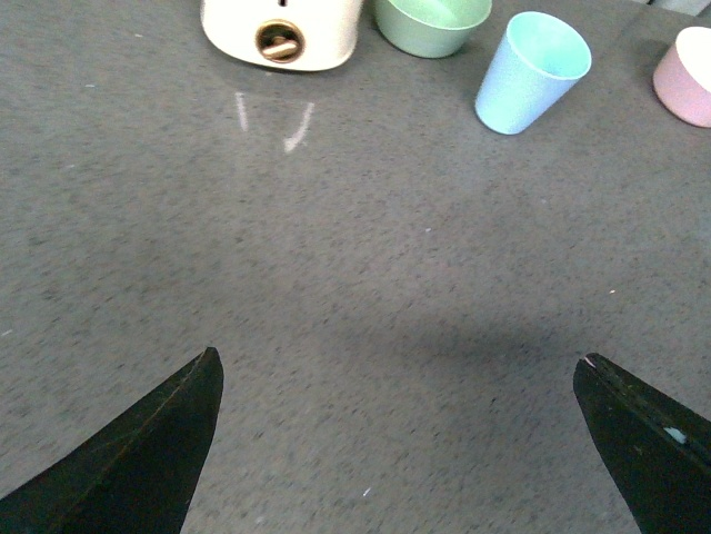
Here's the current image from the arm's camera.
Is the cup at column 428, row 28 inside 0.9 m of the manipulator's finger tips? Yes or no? yes
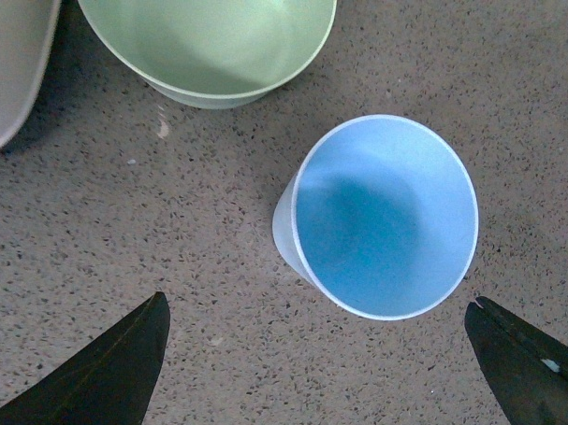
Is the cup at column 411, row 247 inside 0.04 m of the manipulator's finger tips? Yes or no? no
